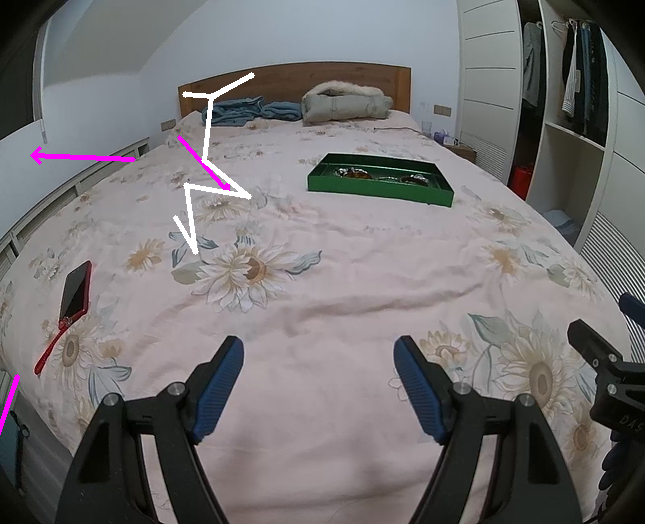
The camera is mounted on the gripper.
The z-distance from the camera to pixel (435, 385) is 0.073 m.
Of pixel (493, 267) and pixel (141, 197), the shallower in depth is pixel (493, 267).
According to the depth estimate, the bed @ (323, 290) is 0.270 m from the camera.
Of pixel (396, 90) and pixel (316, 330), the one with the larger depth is pixel (396, 90).
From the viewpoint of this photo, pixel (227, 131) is 1.302 m away.
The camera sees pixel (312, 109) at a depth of 1.226 m.
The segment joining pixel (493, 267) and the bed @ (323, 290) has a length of 0.244 m.
